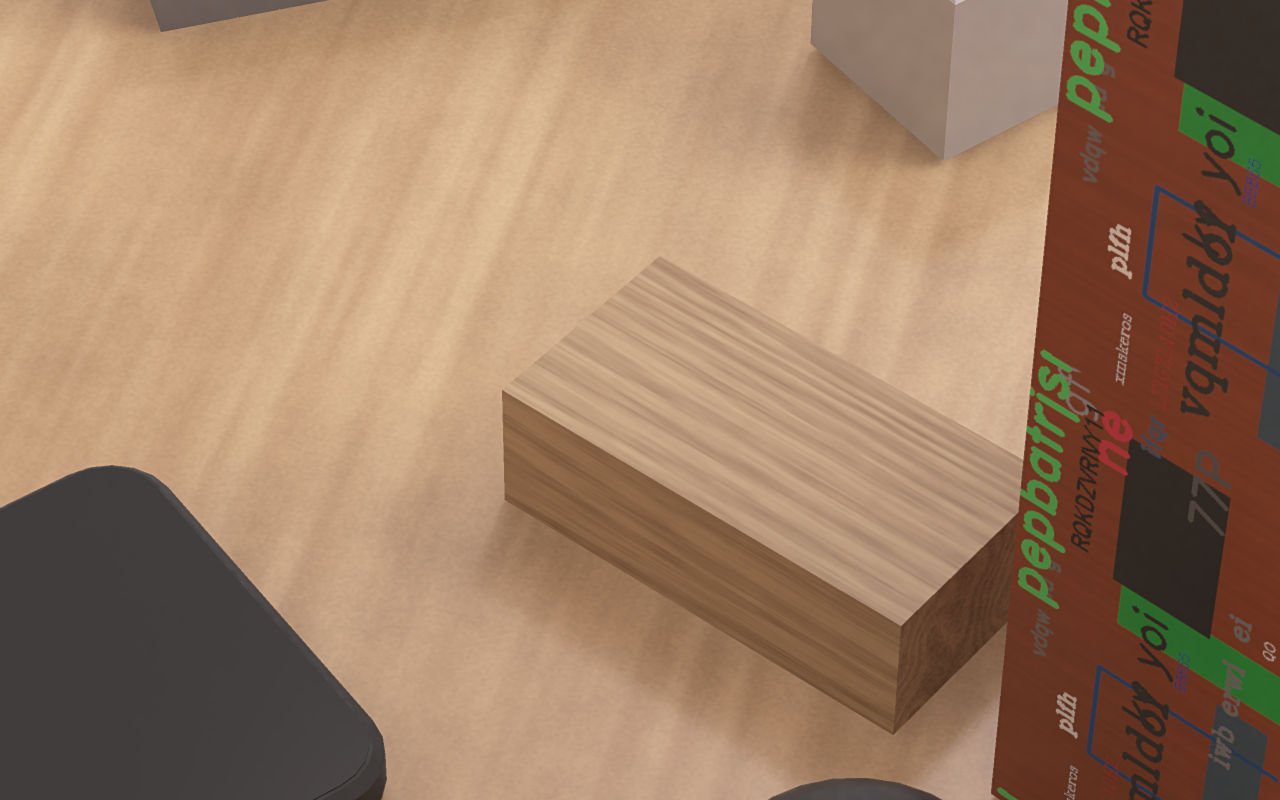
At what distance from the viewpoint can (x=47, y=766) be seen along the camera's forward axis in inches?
22.03

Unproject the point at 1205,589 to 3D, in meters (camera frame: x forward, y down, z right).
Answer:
(0.511, 0.022, 0.066)

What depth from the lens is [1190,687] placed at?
52.4 cm

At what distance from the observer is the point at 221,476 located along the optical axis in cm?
60.7

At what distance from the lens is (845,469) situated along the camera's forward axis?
1.898 ft

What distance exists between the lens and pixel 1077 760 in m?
0.55

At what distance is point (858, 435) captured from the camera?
58.3 centimetres

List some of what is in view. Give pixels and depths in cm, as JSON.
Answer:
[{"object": "block", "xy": [769, 490], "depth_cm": 57.6}]

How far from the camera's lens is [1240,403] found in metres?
0.49

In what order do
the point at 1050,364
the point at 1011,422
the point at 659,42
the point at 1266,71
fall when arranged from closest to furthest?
the point at 1266,71 < the point at 1050,364 < the point at 1011,422 < the point at 659,42

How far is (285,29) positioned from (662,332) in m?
0.11

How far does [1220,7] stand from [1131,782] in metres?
0.12

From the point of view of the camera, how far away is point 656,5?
0.68 metres

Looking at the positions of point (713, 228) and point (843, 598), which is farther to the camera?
point (713, 228)

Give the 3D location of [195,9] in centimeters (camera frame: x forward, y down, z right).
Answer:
(67.2, -6.0, -6.8)

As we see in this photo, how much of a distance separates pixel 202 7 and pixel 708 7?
0.256 feet

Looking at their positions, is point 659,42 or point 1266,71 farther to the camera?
point 659,42
